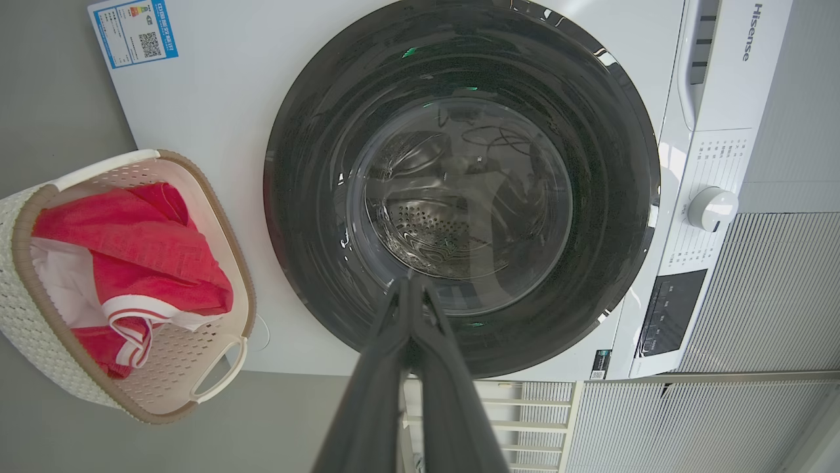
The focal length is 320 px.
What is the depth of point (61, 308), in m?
0.279
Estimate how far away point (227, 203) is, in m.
0.431
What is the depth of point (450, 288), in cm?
45.7
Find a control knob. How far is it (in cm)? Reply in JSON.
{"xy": [711, 209], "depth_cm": 36.8}
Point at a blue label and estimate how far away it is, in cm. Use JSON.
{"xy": [134, 31], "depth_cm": 35.1}
